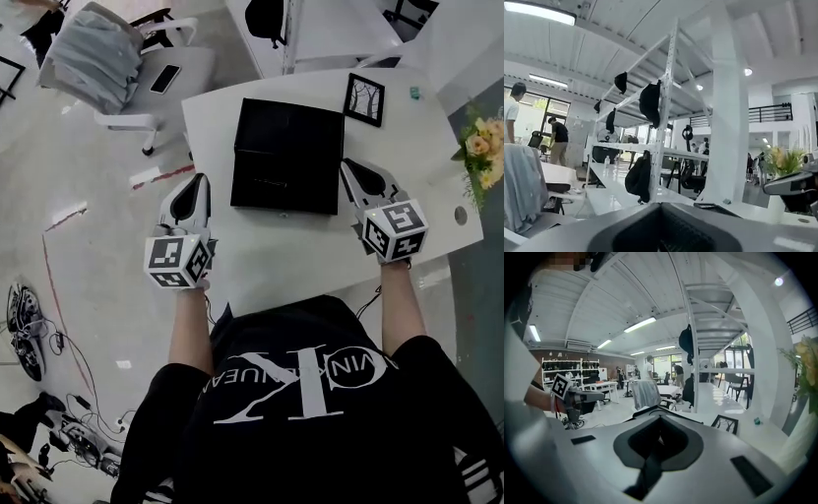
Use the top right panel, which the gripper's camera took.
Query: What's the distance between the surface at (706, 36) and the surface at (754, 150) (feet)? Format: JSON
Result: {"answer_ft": 19}
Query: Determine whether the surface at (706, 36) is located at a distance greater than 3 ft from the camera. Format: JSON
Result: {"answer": true}
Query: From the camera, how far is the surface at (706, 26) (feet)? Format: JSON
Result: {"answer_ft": 6}
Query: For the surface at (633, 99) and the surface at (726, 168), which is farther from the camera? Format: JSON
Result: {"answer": "surface at (633, 99)"}
